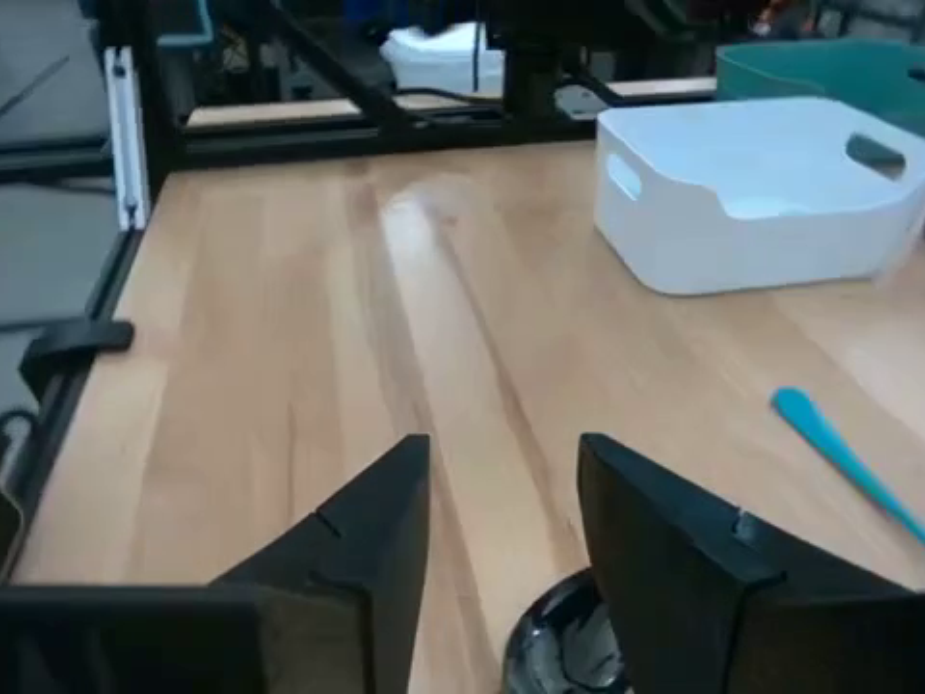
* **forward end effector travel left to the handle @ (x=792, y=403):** 197 millimetres
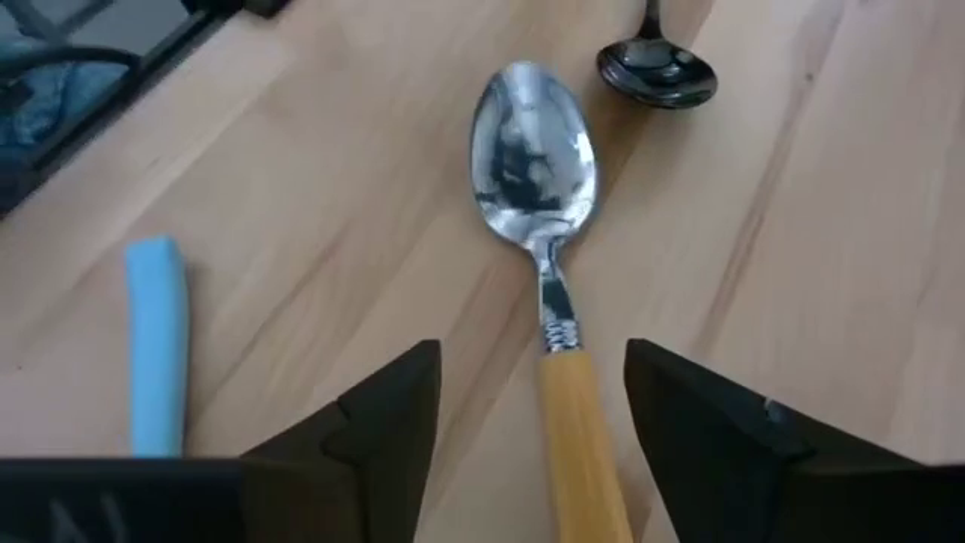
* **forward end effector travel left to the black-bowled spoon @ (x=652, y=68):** 83 millimetres
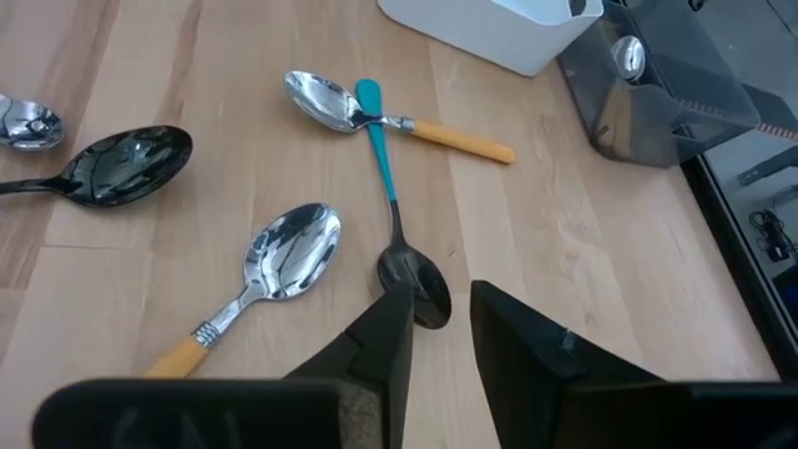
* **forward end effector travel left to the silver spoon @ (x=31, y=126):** 111 millimetres
